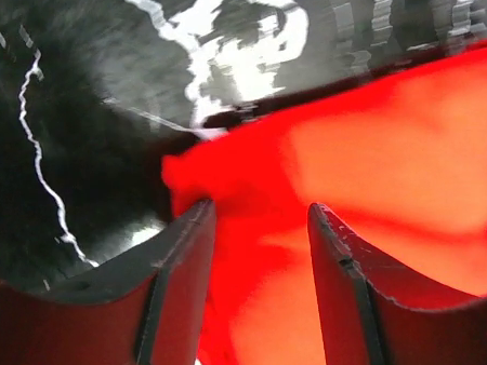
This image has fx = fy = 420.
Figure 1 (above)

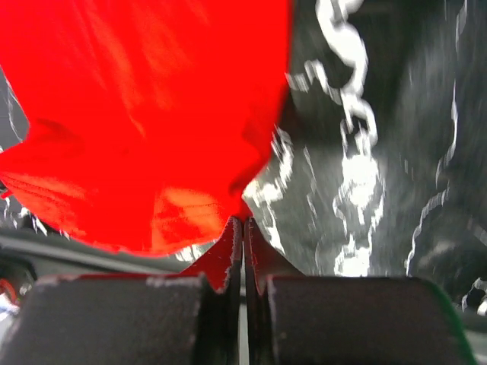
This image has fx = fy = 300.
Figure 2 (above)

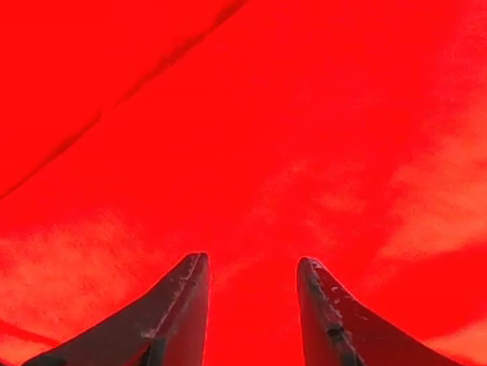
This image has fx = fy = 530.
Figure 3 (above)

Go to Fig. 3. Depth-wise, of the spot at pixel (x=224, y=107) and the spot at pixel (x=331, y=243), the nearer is the spot at pixel (x=224, y=107).
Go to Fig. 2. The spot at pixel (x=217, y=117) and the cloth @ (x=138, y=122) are 61 millimetres apart.
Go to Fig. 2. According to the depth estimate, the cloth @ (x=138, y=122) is 213 millimetres from the camera.
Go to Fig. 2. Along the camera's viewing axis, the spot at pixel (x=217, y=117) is 198 millimetres out.
